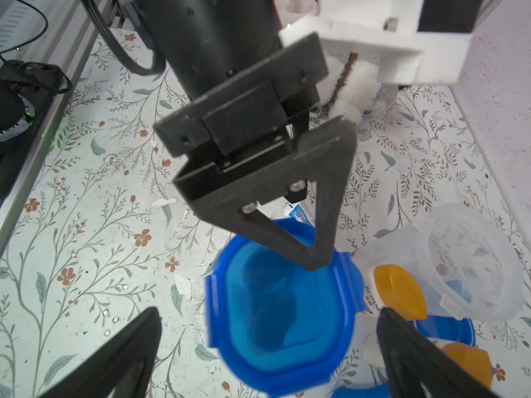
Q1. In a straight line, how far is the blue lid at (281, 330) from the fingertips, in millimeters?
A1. 39

